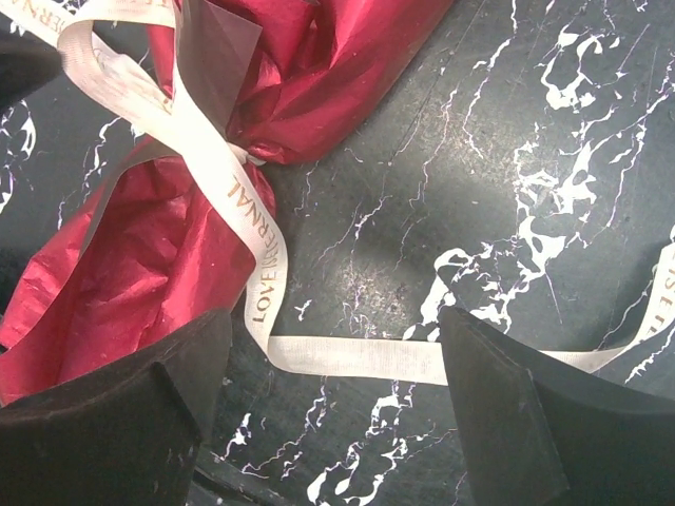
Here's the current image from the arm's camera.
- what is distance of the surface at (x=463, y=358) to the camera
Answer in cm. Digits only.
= 12.0
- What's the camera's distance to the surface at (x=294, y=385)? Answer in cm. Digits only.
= 30.6
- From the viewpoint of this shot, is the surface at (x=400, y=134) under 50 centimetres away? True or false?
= True
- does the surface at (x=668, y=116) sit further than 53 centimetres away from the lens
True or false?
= False
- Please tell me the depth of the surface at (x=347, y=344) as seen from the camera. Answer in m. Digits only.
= 0.293
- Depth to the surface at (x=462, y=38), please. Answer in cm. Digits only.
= 25.3
